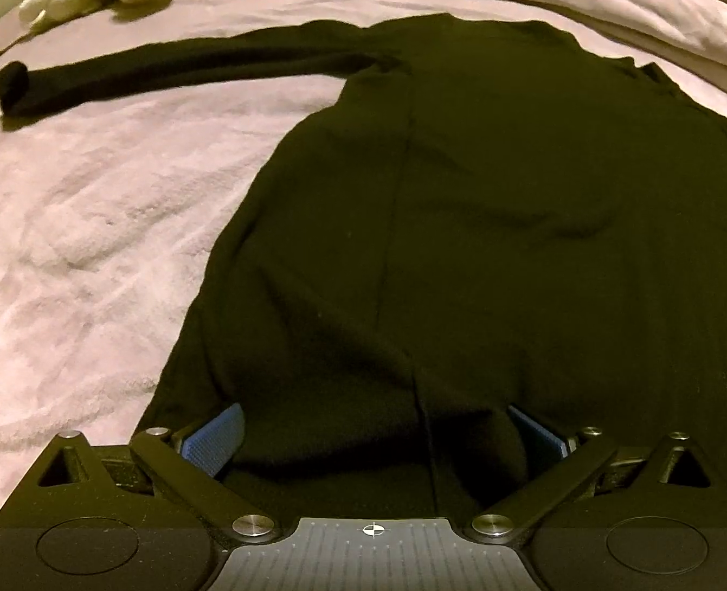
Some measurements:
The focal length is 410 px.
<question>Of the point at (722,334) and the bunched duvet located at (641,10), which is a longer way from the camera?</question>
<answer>bunched duvet located at (641,10)</answer>
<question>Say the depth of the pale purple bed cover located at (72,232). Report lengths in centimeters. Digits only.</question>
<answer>18.4</answer>
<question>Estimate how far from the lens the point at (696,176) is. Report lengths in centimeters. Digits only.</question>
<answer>23.1</answer>
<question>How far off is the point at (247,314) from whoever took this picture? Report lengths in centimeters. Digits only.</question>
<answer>14.4</answer>
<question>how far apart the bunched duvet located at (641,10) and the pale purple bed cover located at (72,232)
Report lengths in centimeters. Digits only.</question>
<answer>74.6</answer>
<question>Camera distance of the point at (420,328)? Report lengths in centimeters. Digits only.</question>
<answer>14.8</answer>
